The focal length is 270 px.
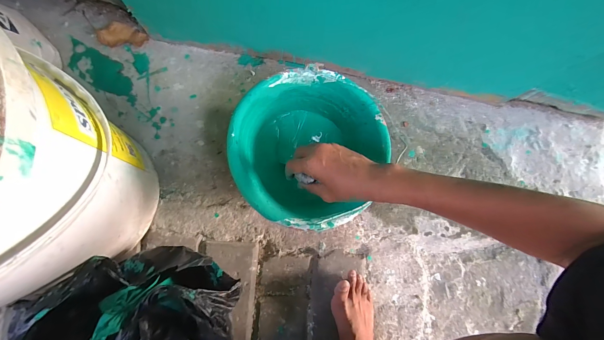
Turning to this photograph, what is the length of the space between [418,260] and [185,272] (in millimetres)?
458

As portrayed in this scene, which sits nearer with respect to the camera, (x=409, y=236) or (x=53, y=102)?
(x=53, y=102)

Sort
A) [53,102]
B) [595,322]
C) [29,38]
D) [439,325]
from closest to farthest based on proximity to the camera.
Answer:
[595,322] → [53,102] → [29,38] → [439,325]

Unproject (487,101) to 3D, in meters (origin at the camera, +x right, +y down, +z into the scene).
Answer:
(0.409, -0.150, 0.586)

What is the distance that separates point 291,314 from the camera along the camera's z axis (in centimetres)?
50.5

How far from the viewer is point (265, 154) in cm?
48.1

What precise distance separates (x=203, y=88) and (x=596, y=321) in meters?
0.598

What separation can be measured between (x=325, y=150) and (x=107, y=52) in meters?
0.496

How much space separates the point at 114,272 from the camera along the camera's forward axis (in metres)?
0.359

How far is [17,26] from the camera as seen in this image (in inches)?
16.66

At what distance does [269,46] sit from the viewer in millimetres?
540

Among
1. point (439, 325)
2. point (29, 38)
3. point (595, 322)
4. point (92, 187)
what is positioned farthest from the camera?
point (439, 325)

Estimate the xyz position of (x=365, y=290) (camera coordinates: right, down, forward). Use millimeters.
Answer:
(118, 225, 498)

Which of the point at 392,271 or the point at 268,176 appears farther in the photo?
the point at 392,271

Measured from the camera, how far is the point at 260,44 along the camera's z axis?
53.5 cm

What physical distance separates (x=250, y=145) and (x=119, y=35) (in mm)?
354

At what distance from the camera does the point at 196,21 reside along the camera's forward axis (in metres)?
0.477

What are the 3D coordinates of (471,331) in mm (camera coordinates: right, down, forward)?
(352, 335, 551)

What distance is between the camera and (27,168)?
7.30 inches

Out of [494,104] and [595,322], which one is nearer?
[595,322]

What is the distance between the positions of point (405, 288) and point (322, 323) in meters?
0.182

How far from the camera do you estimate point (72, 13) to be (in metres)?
0.513

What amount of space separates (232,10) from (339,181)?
0.385 metres
